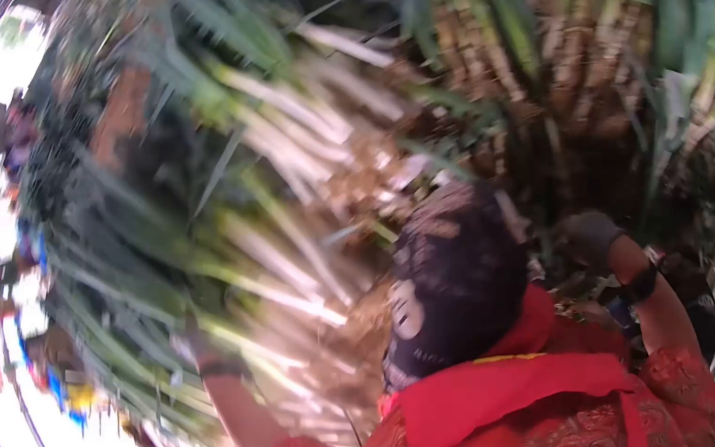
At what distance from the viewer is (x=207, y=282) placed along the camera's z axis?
24.30 inches

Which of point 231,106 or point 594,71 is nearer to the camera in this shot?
point 594,71

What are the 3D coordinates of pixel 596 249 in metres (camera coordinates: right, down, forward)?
(0.341, 0.046, 0.308)

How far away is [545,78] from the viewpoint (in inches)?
16.27

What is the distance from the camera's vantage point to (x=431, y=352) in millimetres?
310

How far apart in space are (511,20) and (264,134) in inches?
24.37

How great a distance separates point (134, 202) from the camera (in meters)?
0.59

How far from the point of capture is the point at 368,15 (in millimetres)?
644

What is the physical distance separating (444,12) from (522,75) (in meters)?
0.25

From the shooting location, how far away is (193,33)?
0.54 metres

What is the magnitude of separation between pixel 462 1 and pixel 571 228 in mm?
524

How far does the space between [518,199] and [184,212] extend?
30.07 inches

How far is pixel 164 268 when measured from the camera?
0.57m

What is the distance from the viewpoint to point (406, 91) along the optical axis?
1.995 feet

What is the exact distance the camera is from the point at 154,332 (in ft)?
1.84

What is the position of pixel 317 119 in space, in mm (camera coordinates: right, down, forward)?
(-86, -217, 576)

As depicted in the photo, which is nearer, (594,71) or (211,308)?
(594,71)

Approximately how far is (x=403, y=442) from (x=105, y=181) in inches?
37.08

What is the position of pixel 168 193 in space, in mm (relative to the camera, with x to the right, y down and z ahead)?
(-481, -67, 617)

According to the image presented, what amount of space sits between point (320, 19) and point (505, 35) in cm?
51.0
